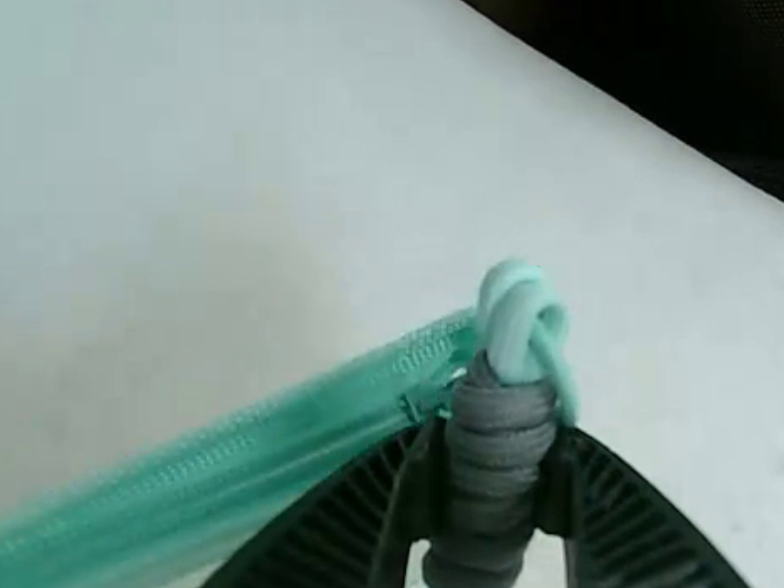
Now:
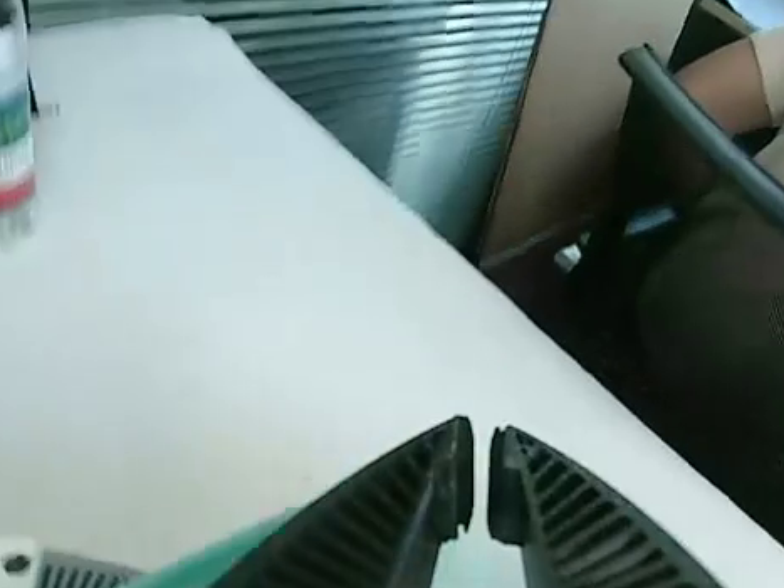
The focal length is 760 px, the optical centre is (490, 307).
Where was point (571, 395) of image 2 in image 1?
[576, 136]
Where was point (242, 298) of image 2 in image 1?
[125, 101]
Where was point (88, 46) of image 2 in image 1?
out of view
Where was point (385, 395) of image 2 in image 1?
[338, 192]
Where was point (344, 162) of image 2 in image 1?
out of view
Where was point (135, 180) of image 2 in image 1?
out of view
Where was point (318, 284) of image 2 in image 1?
[220, 59]
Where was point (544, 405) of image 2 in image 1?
[543, 158]
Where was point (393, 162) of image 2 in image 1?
out of view
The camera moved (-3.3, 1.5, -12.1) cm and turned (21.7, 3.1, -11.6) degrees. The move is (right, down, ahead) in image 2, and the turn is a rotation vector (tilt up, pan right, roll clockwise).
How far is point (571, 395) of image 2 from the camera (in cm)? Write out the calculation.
Same point in image 1: (576, 136)
Lens distortion: small
Corrected for the turn = (576, 136) rotated by (-21.7, -3.1, 11.6) degrees = (537, 442)
Parallax in y = 442 − 395 = 47 px
Pixels from centre = 442 − 307 = 135 px
Depth = (focal length × move down − pixels from centre × move ahead) / parallax = (760 × 1.5 − 135 × (-12.1)) / 47 = (1140 − (-1633.5)) / 47 = 2773.5 / 47 = 59.0 cm
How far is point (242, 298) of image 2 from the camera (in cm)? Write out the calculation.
Same point in image 1: (125, 101)
Lens distortion: small
Corrected for the turn = (125, 101) rotated by (-21.7, -3.1, 11.6) degrees = (111, 319)
Parallax in x = 111 − 242 = -131 px
Pixels from centre = 111 − 490 = -379 px
Depth = (focal length × move right − pixels from centre × move ahead) / parallax = (760 × (-3.3) − (-379) × (-12.1)) / (-131) = (-2508 − 4585.9) / (-131) = -7093.9 / (-131) = 54.2 cm
